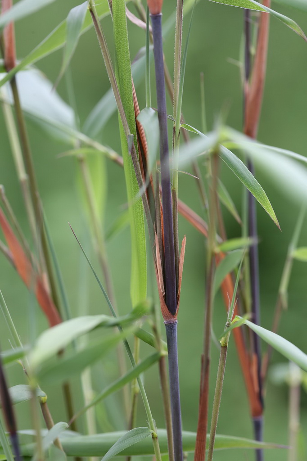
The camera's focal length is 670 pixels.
<question>Along its longest axis, how long is the green bamboo leaf at pixel [146, 444]?</question>
<answer>17.0 centimetres</answer>
<question>Find the depth of the green bamboo leaf at pixel [146, 444].</question>
<answer>43.7 centimetres</answer>
